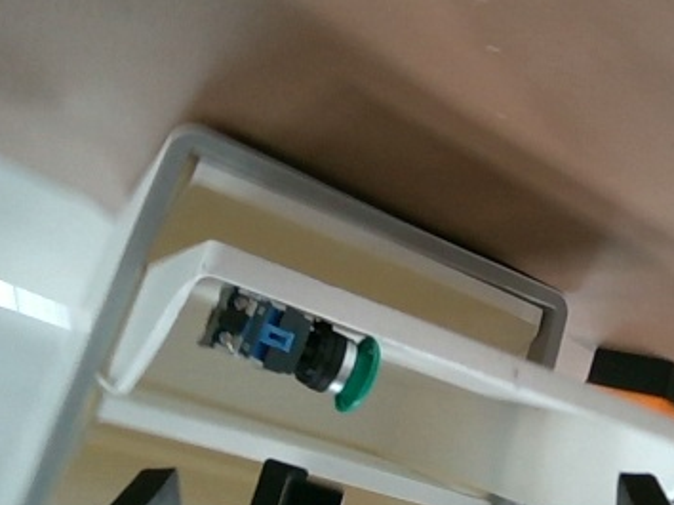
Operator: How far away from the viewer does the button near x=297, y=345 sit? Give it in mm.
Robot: 341
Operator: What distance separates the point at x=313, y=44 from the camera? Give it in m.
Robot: 0.286
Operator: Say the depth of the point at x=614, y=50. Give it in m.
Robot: 0.211
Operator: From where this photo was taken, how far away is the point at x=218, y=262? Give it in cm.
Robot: 29.6
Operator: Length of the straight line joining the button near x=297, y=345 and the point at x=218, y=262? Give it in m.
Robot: 0.066
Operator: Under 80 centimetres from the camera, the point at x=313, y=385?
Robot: Yep.
